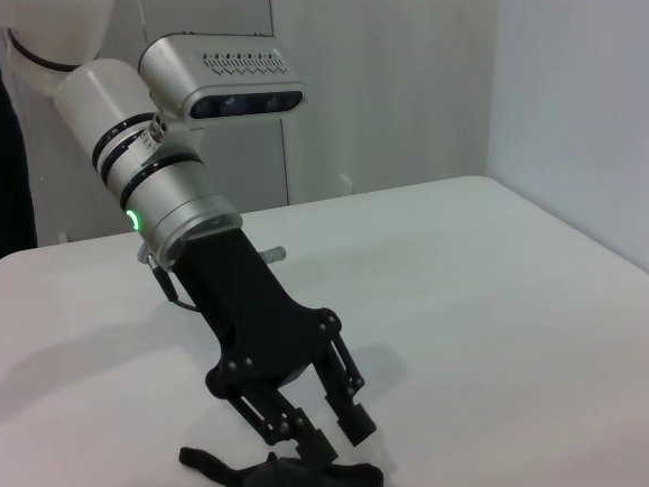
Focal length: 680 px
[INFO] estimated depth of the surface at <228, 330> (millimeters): 361
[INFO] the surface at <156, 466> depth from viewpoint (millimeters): 442
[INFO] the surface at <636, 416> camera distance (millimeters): 467
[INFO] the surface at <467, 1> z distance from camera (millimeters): 1080
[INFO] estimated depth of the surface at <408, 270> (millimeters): 655
